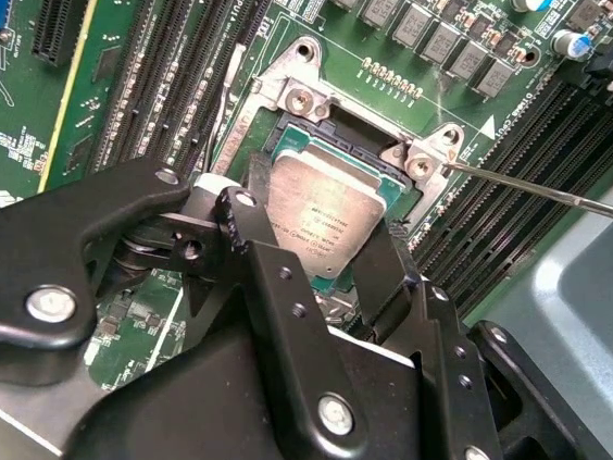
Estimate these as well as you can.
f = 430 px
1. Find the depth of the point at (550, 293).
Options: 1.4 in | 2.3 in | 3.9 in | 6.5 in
6.5 in
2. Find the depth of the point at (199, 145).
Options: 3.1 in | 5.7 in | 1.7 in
5.7 in
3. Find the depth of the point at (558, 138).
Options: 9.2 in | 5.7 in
5.7 in
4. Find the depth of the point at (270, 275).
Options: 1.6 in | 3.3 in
3.3 in
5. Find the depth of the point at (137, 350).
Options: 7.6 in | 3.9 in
7.6 in
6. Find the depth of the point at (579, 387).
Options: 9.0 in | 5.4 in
5.4 in
